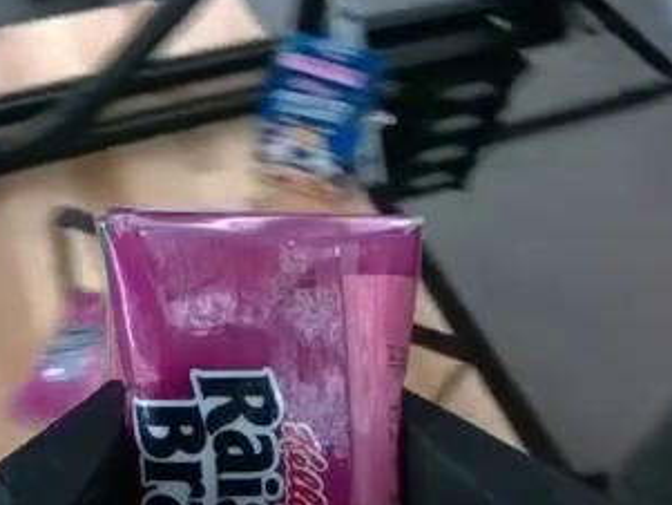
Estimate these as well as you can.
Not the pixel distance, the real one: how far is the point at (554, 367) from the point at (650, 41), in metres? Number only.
1.27
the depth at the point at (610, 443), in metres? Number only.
1.56
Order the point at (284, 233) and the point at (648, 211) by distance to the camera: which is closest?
point at (284, 233)
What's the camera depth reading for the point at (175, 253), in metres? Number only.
0.08
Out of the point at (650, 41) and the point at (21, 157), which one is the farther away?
point at (650, 41)
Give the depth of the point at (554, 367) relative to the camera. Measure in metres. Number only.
1.64
